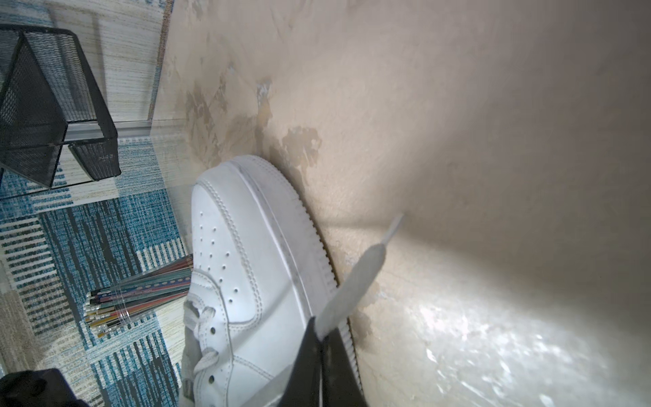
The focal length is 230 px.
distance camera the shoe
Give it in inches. About 5.2 inches.
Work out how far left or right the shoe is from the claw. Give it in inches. 1.3 inches left.
